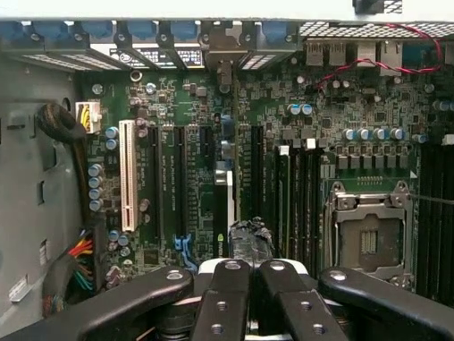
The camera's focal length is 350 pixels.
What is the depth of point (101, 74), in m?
0.276
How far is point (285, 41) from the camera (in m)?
0.174
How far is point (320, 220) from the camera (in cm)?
29.1
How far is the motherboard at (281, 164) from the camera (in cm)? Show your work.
True size ≈ 27.1 cm
Edges: (90, 166), (420, 164)
Apparent size = √((420 - 90)² + (166 - 164)²) = 330 px
Depth = focal length · true size / apparent size = 350 · 27.1 / 330 = 28.7 cm
